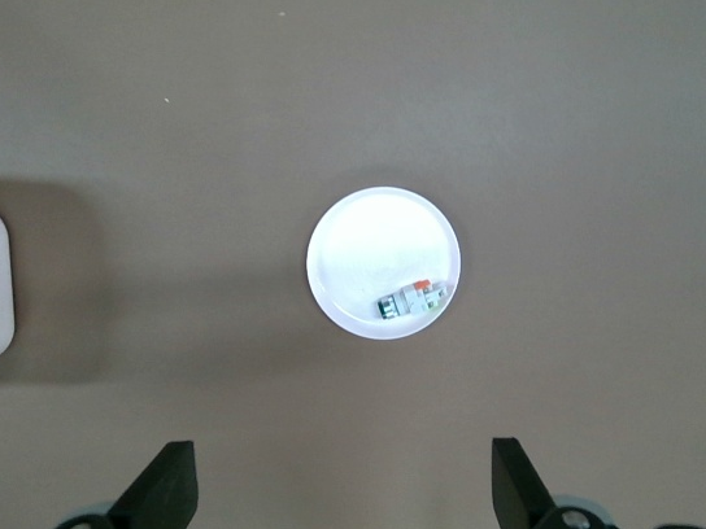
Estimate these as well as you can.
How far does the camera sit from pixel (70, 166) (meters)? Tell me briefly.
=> Measured from the camera, pixel (70, 166) is 0.614 meters away.
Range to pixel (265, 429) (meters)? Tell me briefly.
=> The depth of pixel (265, 429) is 0.657 meters.
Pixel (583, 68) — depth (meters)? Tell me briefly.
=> Measured from the camera, pixel (583, 68) is 0.580 meters away.
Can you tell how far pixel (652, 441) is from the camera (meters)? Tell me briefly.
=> The camera is separated from pixel (652, 441) by 0.646 meters.
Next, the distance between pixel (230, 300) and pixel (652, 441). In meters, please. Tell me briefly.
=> The straight-line distance between pixel (230, 300) and pixel (652, 441) is 0.584 meters.
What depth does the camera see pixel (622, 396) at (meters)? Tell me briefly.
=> The z-distance from the camera to pixel (622, 396) is 0.637 meters.
